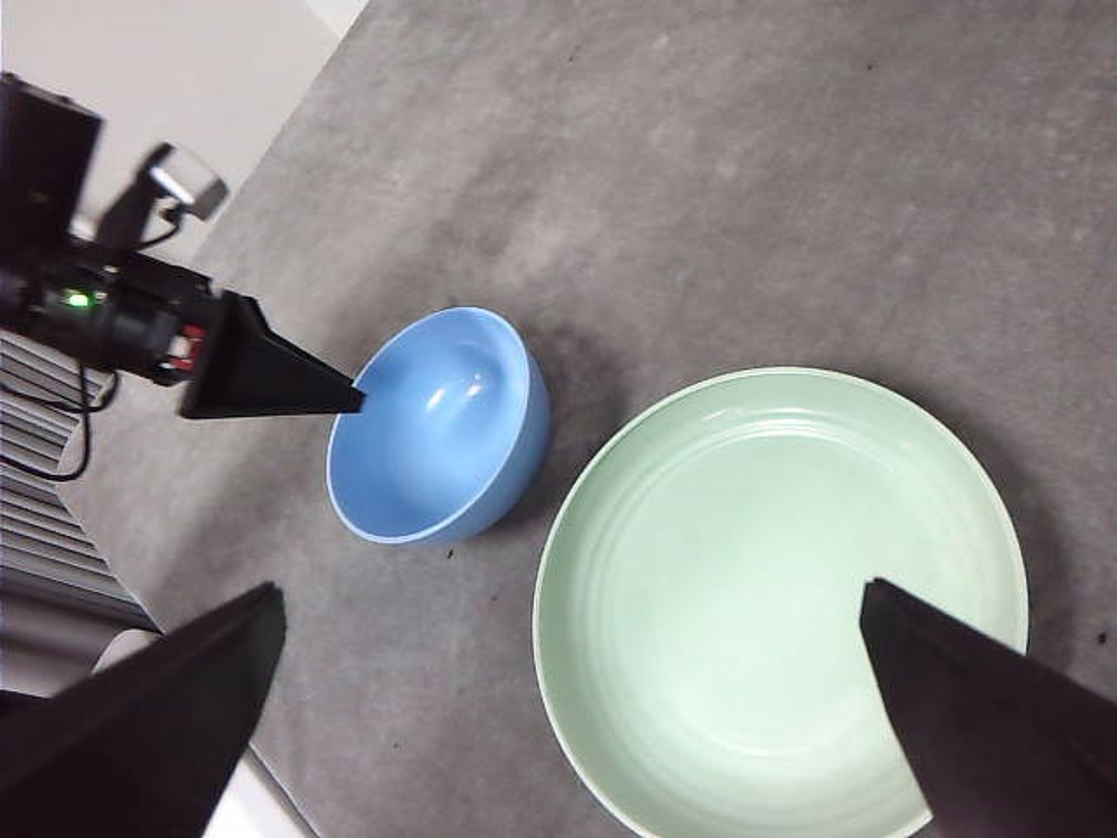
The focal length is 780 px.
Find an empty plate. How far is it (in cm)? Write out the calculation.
Pixel: (779, 592)
Edge pixels: (534, 602), (1027, 602)
Size in pixels = 1027 − 534 = 493 px
True size ≈ 19.5 cm
Depth = focal length × true size ÷ size in pixels = 780 × 19.5 ÷ 493 = 30.9 cm
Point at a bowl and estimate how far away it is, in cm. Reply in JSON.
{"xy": [428, 428], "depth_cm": 47.3}
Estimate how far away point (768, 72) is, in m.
0.47
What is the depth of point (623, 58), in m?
0.54
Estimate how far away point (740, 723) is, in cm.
31.5
